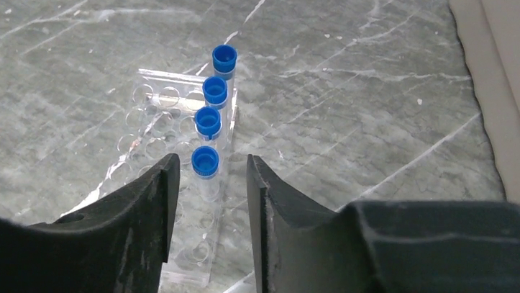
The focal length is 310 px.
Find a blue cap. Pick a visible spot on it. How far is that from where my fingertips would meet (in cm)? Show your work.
Where the fingertips would meet: pixel (213, 163), depth ≈ 14.9 cm
Blue cap: pixel (205, 158), depth ≈ 14.8 cm
Forward = object depth - fingertip depth = 14.8 - 14.9 = -0.1 cm
Right of the fingertips ≈ -0.4 cm
Down from the fingertips ≈ -0.3 cm
Distance = √(forward² + right² + down²) = √((-0.1)² + (-0.4)² + (-0.3)²) = 0.5 cm
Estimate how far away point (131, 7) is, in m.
0.294
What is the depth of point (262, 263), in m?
0.103
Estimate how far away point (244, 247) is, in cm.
21.0
